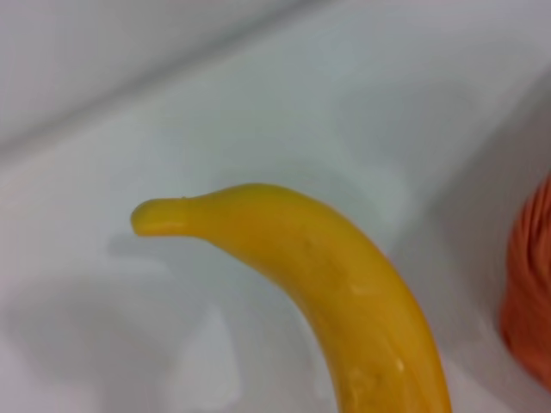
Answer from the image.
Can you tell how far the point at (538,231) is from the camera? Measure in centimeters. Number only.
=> 24
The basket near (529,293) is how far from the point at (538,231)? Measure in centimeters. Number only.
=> 3
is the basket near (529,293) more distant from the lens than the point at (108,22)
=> no
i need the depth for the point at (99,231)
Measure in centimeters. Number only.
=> 32
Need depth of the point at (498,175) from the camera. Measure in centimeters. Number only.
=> 36
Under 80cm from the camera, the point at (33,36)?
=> yes
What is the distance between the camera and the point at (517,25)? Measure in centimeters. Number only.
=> 43
